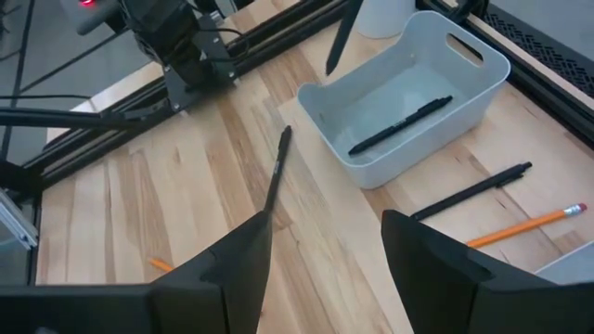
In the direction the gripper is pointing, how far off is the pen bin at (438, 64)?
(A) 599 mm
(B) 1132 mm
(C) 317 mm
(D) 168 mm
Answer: C
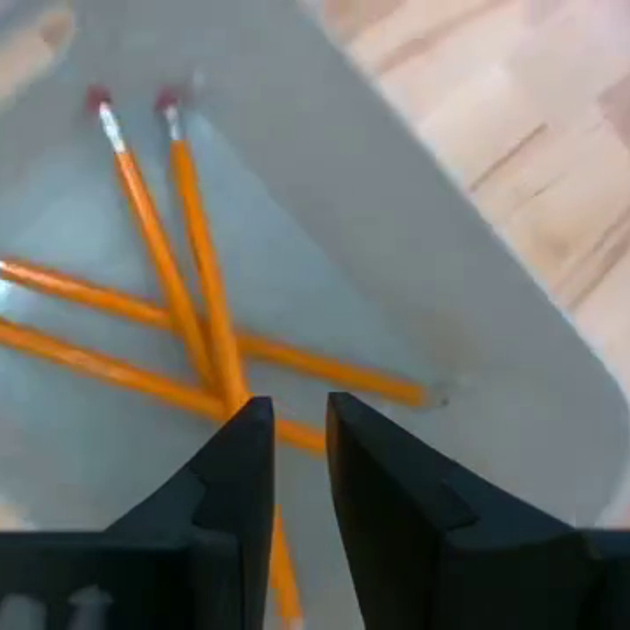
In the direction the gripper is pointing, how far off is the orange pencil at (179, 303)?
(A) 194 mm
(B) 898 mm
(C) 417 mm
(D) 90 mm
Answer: D
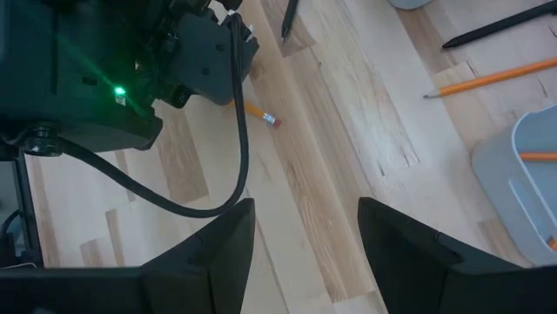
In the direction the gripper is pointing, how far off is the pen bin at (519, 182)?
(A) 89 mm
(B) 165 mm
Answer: A
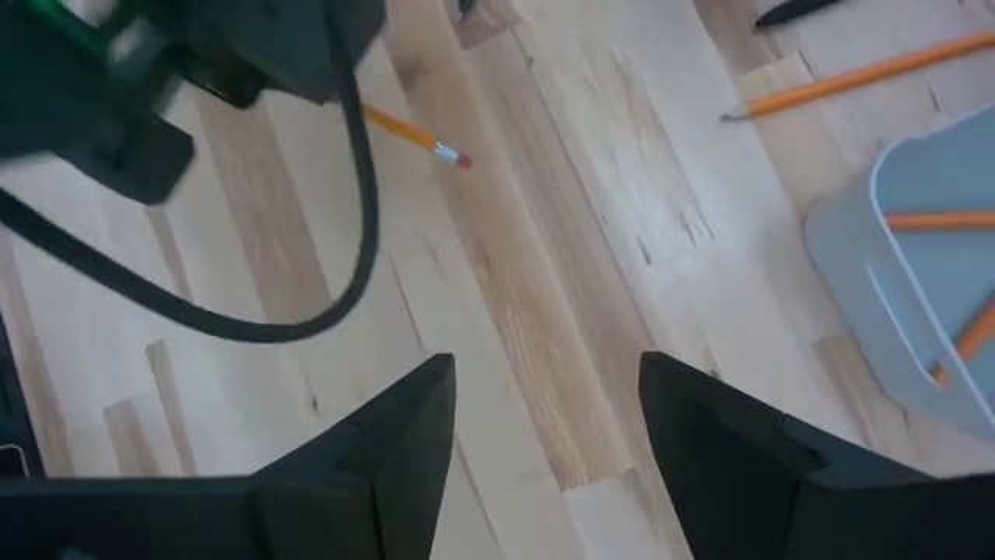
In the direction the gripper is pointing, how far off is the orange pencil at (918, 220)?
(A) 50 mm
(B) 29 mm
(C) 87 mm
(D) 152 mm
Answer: D
